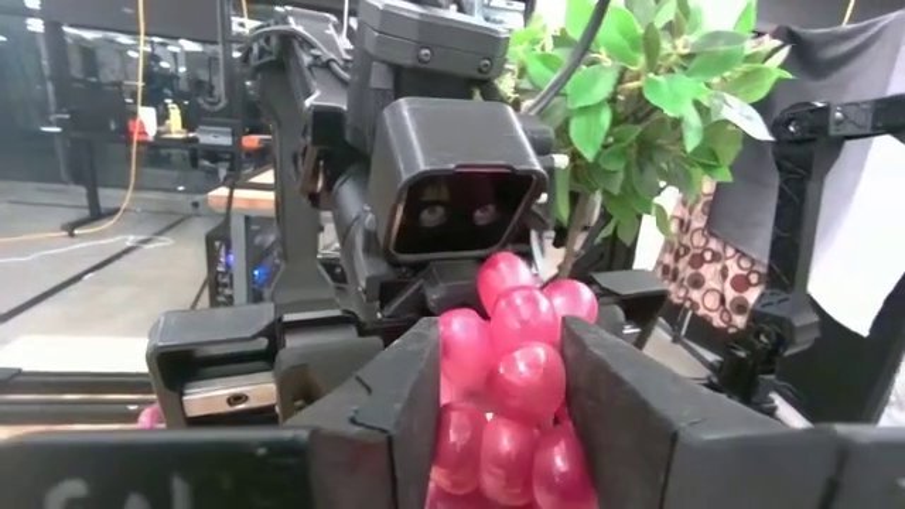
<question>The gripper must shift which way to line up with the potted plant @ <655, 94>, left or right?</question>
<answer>right</answer>
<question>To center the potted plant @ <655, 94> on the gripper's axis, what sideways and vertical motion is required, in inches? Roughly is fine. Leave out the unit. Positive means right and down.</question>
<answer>4, -2</answer>
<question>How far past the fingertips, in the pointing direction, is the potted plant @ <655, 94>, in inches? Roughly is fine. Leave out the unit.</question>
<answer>7</answer>
